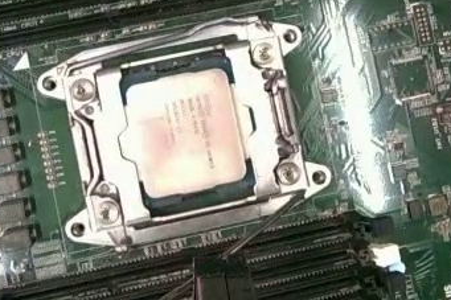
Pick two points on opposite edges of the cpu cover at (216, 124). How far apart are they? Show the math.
Real size ≈ 8.3 cm
Opposite edges: (77, 156), (293, 108)
Apparent size = √((293 − 77)² + (156 − 108)²) = 221 px
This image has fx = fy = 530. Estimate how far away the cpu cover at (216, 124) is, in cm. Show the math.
Depth = focal length × real size / apparent size = 530 × 8.3 / 221 = 19.9 cm
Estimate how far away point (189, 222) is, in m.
0.199
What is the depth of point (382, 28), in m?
0.209
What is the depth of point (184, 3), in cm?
20.1
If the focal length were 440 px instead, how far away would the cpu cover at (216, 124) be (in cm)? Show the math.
Depth = focal length × real size / apparent size = 440 × 8.3 / 221 = 16.5 cm
